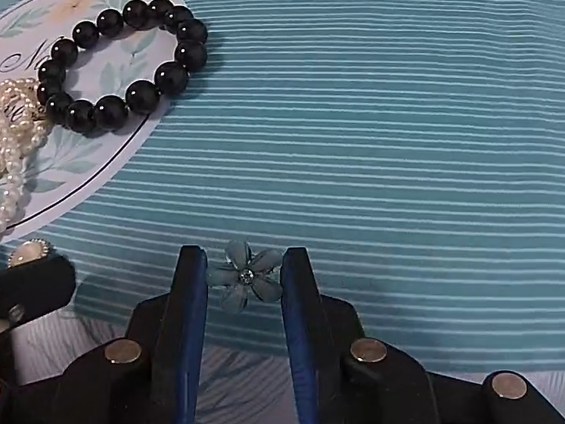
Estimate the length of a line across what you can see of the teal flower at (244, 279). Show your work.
Actual span ≈ 2.2 cm
Endpoints: (244, 242), (244, 307)
Span in pixels = 307 - 242 = 65 px
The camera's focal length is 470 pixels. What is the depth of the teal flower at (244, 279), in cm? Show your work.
Depth = focal length × actual span / span in pixels = 470 × 2.2 / 65 = 15.9 cm
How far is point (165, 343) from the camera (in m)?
0.085
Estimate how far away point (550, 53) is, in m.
0.176
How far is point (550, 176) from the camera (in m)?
0.144
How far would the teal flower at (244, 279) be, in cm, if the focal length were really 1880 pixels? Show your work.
Depth = focal length × actual span / span in pixels = 1880 × 2.2 / 65 = 63.6 cm
